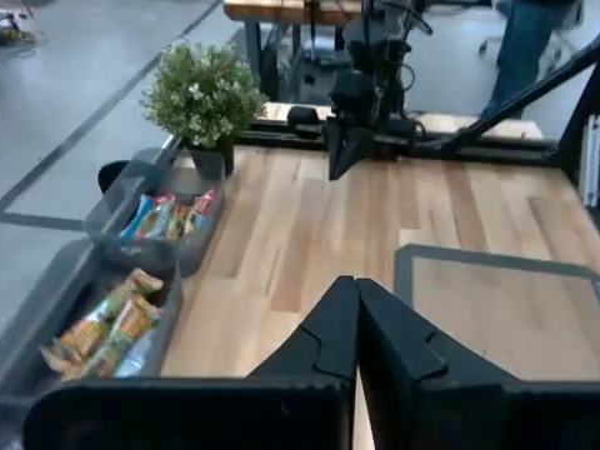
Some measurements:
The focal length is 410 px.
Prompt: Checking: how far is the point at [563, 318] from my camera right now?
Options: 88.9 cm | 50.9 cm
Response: 50.9 cm

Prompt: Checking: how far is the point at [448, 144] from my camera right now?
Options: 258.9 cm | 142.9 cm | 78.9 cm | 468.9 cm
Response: 78.9 cm

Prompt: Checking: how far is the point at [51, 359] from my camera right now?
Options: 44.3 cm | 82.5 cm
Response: 44.3 cm

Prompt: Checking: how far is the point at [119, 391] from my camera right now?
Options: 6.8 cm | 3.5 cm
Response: 3.5 cm

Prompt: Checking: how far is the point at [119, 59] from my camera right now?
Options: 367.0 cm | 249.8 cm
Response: 367.0 cm

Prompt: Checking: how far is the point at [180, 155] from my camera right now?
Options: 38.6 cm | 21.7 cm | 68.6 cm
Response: 68.6 cm

